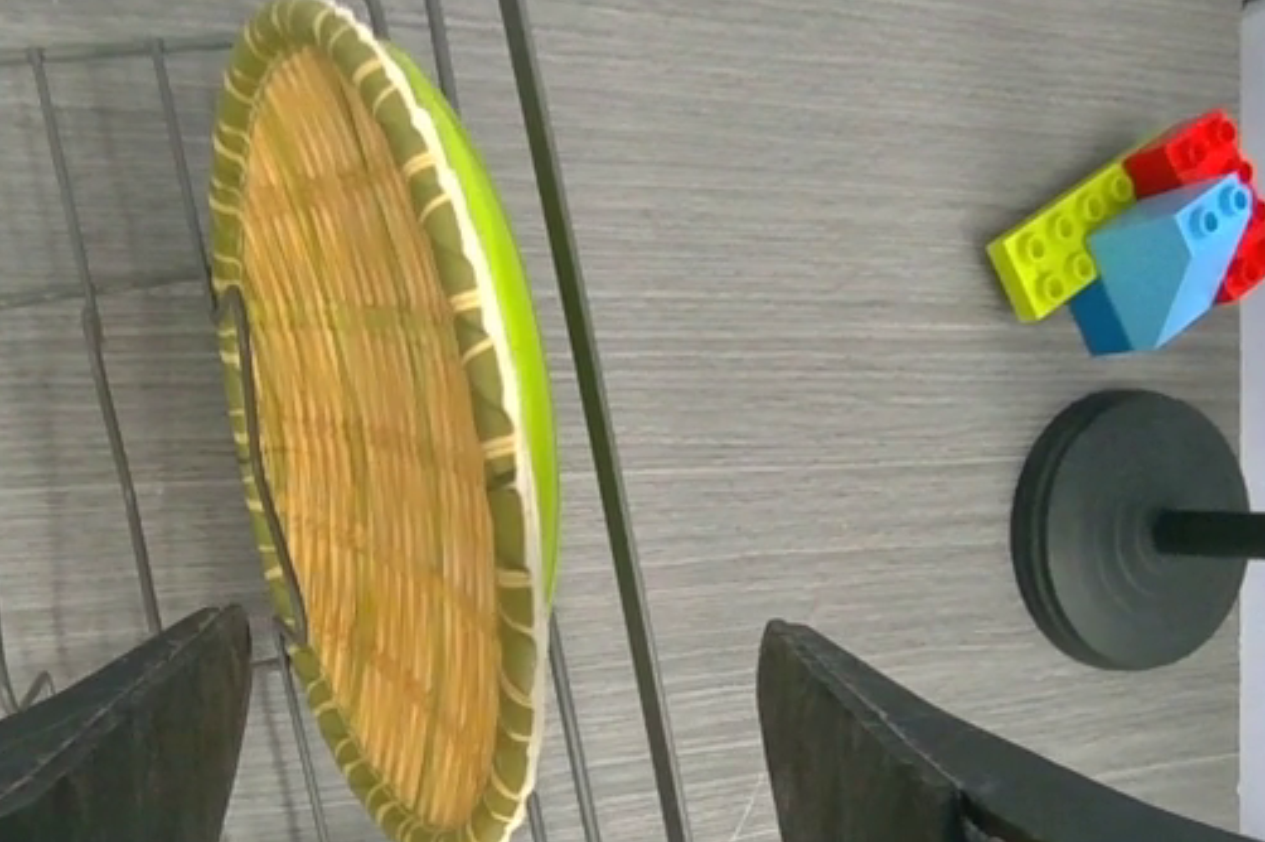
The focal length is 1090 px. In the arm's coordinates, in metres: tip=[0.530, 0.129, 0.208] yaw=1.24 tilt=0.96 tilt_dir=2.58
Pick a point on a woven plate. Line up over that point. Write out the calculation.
Woven plate: at (442, 749)
Going straight down, the gripper lands at: (346, 600)
Error right in the picture: about 0.010 m
Error up in the picture: about -0.027 m
Picture right, in the arm's axes = (cos(yaw), sin(yaw)) = (cos(1.24), sin(1.24)) = (0.325, 0.946)
Picture up, in the arm's axes = (-sin(yaw), cos(yaw)) = (-0.946, 0.325)
Move = error right * picture right + error up * picture up = 0.010 * (0.325, 0.946) + (-0.027) * (-0.946, 0.325) = (0.029, 0.001) m
Goal = tip + move = (0.530, 0.129) + (0.029, 0.001) = (0.559, 0.130) m
Distance to move = sqrt(0.029^2 + 0.001^2) = 0.029 m
Lined up before the move (within 0.02 m)? 0.029 >= 0.02, so no
